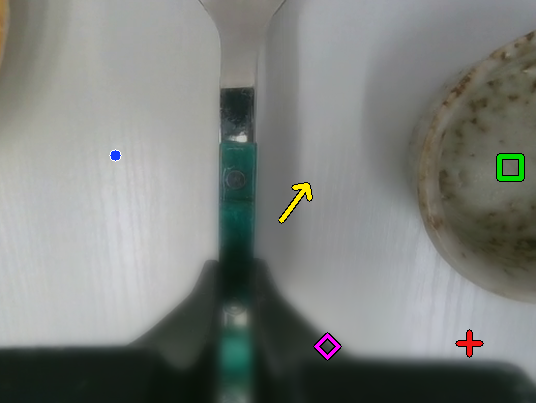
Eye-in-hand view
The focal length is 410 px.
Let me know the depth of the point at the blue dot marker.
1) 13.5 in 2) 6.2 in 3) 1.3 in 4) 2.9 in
2
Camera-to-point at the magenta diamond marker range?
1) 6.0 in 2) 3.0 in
2
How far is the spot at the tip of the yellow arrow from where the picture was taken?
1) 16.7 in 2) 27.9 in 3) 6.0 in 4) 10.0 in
3
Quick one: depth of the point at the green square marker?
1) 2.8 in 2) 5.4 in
2
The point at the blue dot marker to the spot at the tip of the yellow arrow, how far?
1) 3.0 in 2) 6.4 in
1
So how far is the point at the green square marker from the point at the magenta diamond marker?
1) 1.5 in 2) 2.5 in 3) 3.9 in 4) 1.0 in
3
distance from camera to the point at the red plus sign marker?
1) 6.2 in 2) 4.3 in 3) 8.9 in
1
